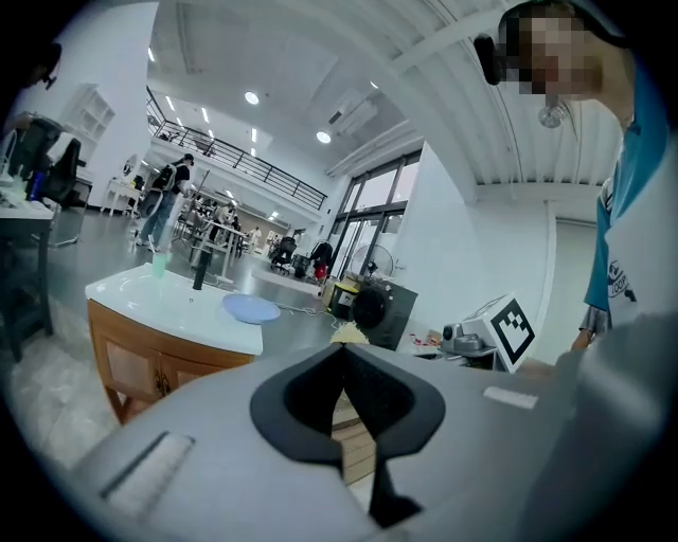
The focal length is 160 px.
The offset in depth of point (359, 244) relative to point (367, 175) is -2.8 ft.
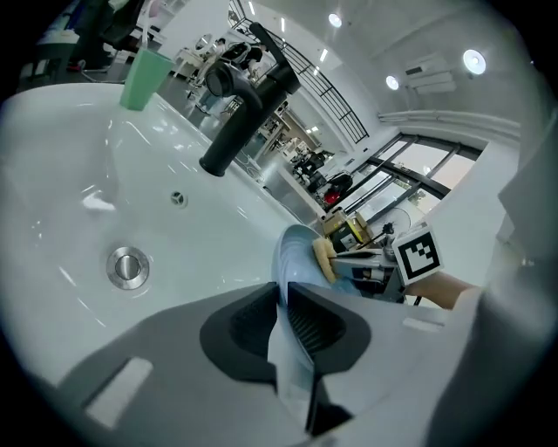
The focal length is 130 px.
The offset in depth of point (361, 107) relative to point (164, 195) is 12.1 ft.
